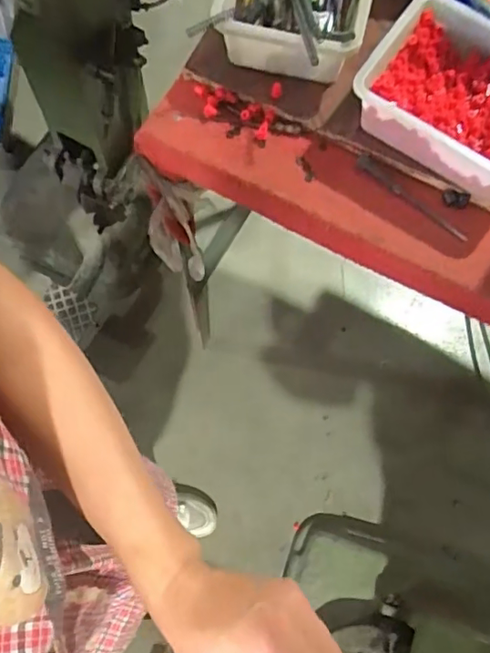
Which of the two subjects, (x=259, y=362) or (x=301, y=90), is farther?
(x=259, y=362)

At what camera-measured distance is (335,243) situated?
0.705 m

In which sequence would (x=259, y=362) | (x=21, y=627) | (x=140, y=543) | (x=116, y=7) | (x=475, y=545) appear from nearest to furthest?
(x=21, y=627) < (x=140, y=543) < (x=116, y=7) < (x=475, y=545) < (x=259, y=362)

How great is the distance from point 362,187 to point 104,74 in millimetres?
689

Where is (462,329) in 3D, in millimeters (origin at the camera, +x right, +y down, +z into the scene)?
(575, 18, 1477)

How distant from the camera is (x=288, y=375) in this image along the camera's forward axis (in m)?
1.437

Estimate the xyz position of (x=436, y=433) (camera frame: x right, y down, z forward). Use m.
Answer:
(0.474, 0.270, 1.337)

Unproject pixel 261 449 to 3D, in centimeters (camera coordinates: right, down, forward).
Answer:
(4.2, 31.7, 135.8)

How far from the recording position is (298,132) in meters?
0.741

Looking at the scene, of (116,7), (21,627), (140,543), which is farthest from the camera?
(116,7)

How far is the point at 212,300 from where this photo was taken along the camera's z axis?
1.462 meters

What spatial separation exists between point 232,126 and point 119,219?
2.489 ft

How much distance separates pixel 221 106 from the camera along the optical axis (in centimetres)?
73.9

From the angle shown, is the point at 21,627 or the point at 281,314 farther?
the point at 281,314

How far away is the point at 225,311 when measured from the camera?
146.6 cm

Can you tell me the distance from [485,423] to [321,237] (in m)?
0.907

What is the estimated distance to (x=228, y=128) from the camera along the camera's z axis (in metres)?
0.741

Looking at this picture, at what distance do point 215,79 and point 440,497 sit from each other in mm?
1034

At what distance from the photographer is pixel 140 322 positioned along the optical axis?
147.0 centimetres

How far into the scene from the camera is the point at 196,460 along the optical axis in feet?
4.452

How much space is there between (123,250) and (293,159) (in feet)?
2.707

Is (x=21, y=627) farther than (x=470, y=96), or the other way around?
(x=470, y=96)

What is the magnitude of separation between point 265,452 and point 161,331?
0.418 m
